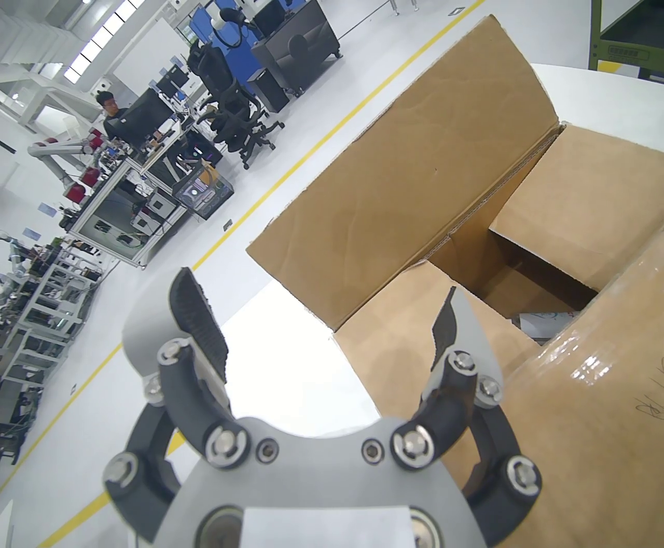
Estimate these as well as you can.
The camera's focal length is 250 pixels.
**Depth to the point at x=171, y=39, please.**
I'd estimate 424.8 cm.

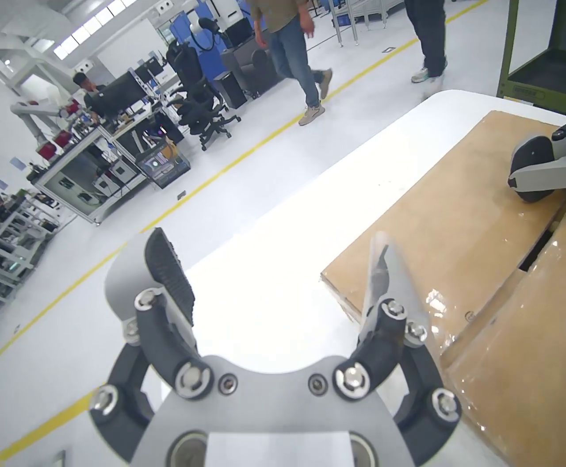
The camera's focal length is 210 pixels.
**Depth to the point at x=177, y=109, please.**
I'd estimate 293.7 cm.

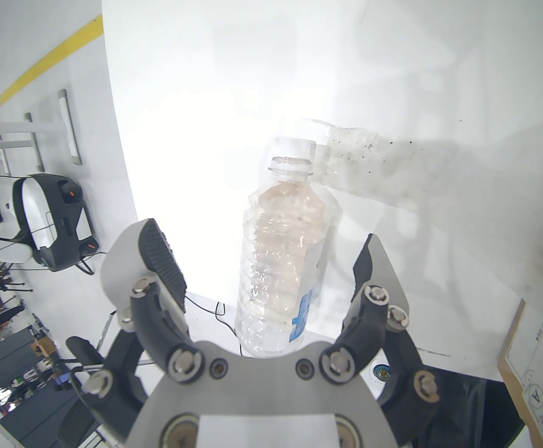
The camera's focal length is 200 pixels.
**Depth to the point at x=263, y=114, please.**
I'd estimate 16.9 cm.

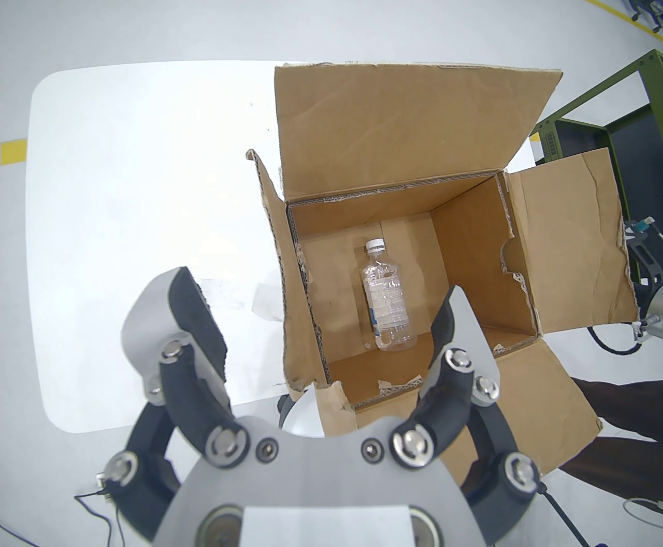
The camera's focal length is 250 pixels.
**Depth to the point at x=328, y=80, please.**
I'd estimate 17.8 cm.

